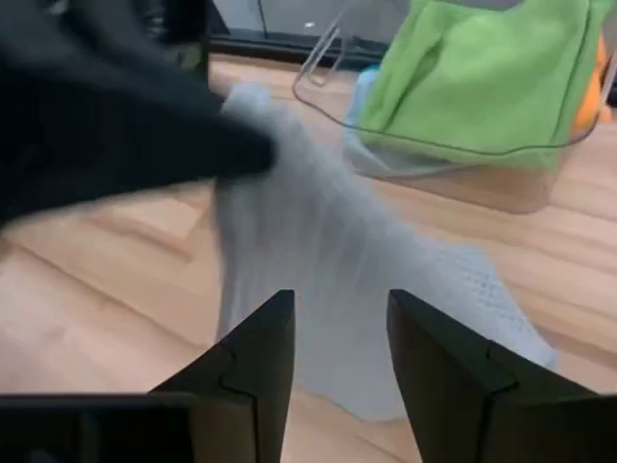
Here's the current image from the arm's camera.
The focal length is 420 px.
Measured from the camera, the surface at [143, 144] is 10.1cm away.
